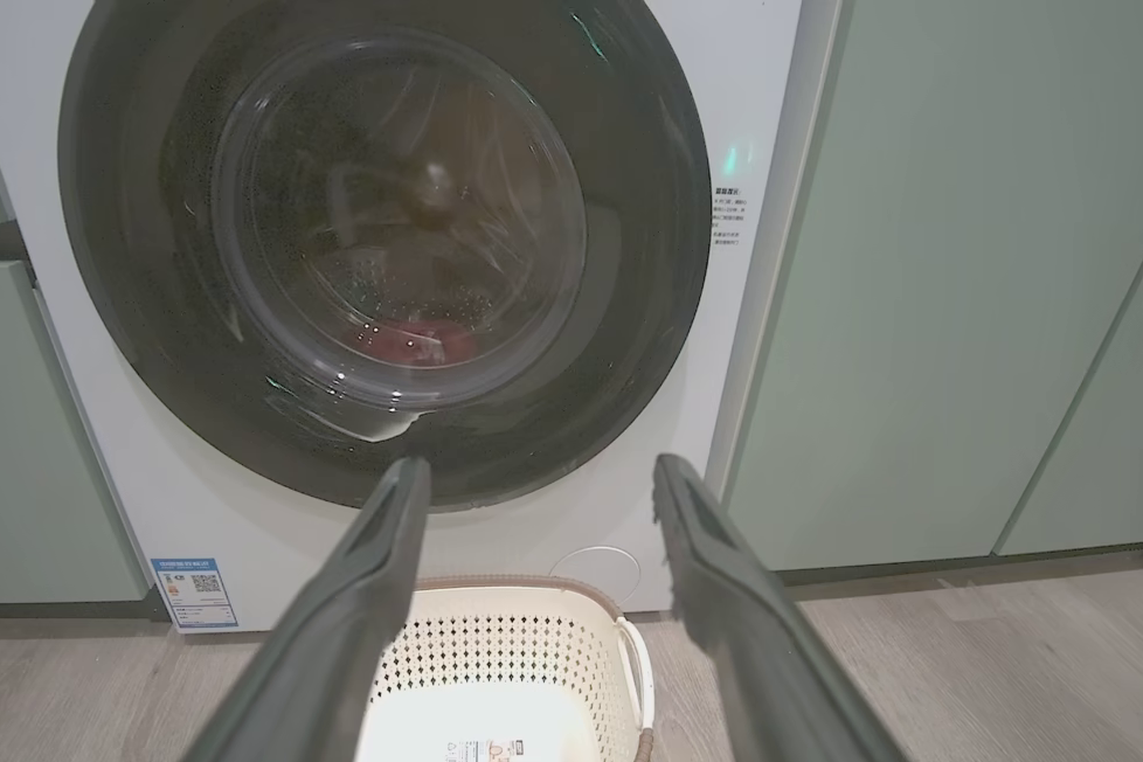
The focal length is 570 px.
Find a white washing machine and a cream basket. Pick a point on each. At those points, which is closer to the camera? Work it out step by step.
White washing machine: at (386, 208), depth ≈ 47.8 cm
Cream basket: at (515, 658), depth ≈ 63.9 cm
Comparison: 47.8 < 63.9
Answer: white washing machine
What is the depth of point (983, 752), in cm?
61.0
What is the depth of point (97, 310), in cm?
43.5
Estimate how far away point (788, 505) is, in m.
0.674
